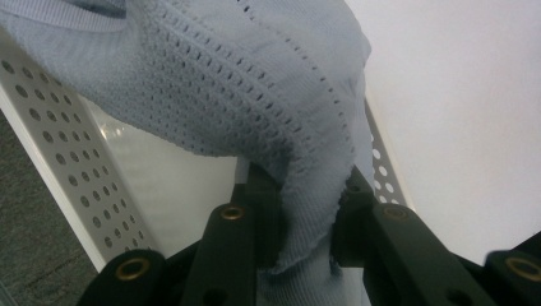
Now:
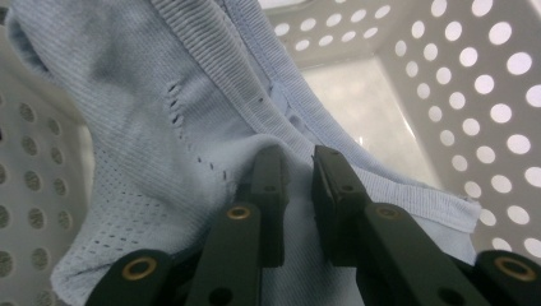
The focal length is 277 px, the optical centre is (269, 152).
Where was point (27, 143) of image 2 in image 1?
[53, 96]
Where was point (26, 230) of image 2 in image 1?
[74, 142]
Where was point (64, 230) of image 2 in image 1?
[88, 141]
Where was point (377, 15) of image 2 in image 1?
out of view
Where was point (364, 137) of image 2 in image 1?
hidden
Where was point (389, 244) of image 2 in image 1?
on the gripper
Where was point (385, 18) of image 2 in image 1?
out of view
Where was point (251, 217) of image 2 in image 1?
on the gripper
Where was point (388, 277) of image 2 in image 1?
on the gripper
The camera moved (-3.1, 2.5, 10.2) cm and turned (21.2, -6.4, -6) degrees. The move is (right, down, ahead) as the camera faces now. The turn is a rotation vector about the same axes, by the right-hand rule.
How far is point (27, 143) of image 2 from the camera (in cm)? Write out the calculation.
Same point in image 1: (53, 96)
Lens distortion: small
With the camera's turn undone = (53, 96) rotated by (-21.2, 6.4, 6) degrees = (103, 181)
Shift in x = 103 - 27 = 76 px
Pixels from centre = 103 - 269 = -166 px
Depth = (focal length · move right - pixels from centre · move ahead) / shift = (277 · (-3.1) - (-166) · 10.2) / 76 = (-858.7 - (-1693.2)) / 76 = 834.5 / 76 = 11.0 cm
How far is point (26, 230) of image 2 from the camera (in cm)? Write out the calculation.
Same point in image 1: (74, 142)
Lens distortion: small
With the camera's turn undone = (74, 142) rotated by (-21.2, 6.4, 6) degrees = (107, 226)
Shift in x = 107 - 26 = 81 px
Pixels from centre = 107 - 269 = -162 px
Depth = (focal length · move right - pixels from centre · move ahead) / shift = (277 · (-3.1) - (-162) · 10.2) / 81 = (-858.7 - (-1652.4)) / 81 = 793.7 / 81 = 9.8 cm
